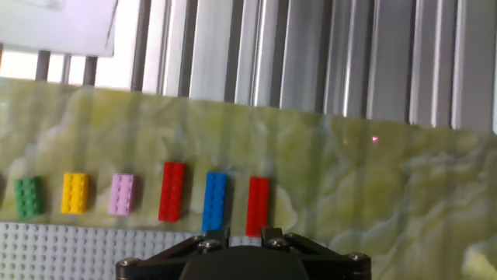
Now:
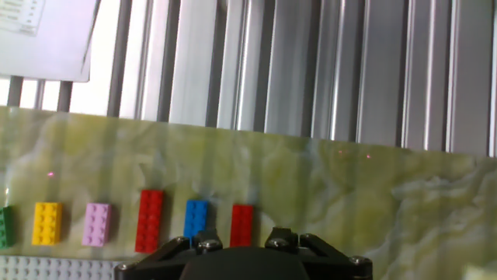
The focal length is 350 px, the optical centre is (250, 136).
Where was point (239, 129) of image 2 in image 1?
[256, 104]
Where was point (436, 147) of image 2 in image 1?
[443, 123]
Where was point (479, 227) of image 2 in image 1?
[482, 201]
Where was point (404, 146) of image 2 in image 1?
[412, 121]
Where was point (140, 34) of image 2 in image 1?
[162, 12]
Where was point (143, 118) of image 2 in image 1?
[165, 92]
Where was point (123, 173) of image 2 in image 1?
[146, 145]
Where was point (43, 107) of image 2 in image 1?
[70, 81]
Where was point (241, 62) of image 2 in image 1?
[258, 41]
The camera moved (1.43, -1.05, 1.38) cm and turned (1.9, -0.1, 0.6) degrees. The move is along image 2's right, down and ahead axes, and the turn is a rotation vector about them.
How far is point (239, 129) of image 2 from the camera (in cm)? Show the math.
Match in image 1: (256, 104)
Lens distortion: small
With the camera's turn undone = (256, 104) rotated by (-1.9, 0.1, -0.6) degrees = (256, 116)
Shift in x = 256 - 239 = 17 px
Pixels from centre = 256 - 250 = 6 px
Depth = (focal length · move right - pixels from centre · move ahead) / shift = (350 · 1.43 - 6 · 1.38) / 17 = (500.5 - 8.28) / 17 = 492.22 / 17 = 29.0 cm
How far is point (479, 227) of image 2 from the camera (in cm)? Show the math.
Match in image 1: (482, 201)
Lens distortion: small
With the camera's turn undone = (482, 201) rotated by (-1.9, 0.1, -0.6) degrees = (485, 211)
Shift in y = 211 - 227 = -16 px
Pixels from centre = 211 - 136 = 75 px
Depth = (focal length · move down - pixels from centre · move ahead) / shift = (350 · (-1.05) - 75 · 1.38) / (-16) = (-367.5 - 103.5) / (-16) = -471 / (-16) = 29.4 cm
